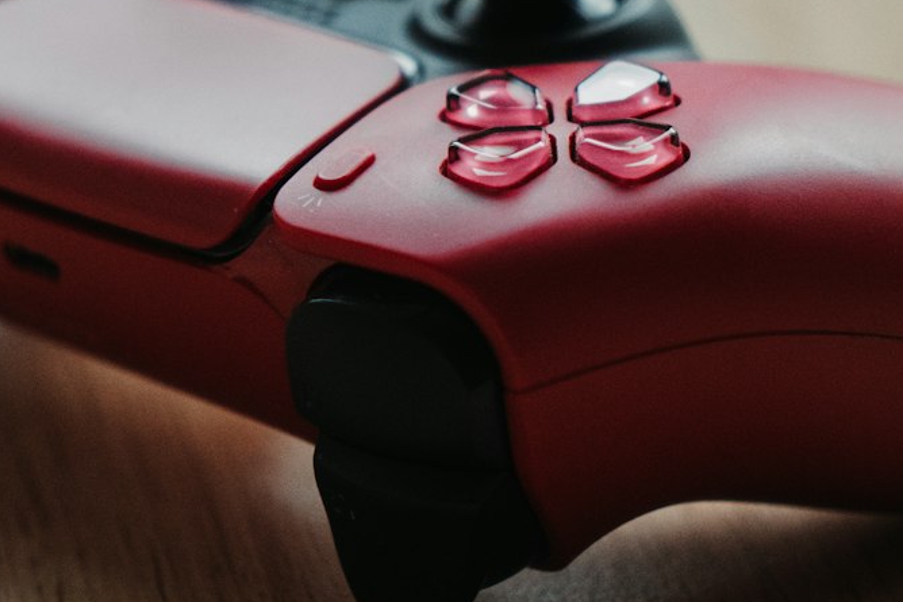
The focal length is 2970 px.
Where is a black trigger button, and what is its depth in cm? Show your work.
Position in the image: (421, 536)
Edges: (323, 503), (522, 568)
Size in pixels = √((522 − 323)² + (568 − 503)²) = 209 px
True size ≈ 2.1 cm
Depth = focal length × true size ÷ size in pixels = 2970 × 2.1 ÷ 209 = 29.8 cm
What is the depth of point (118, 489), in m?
0.33
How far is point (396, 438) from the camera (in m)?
0.29
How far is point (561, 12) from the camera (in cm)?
33.0
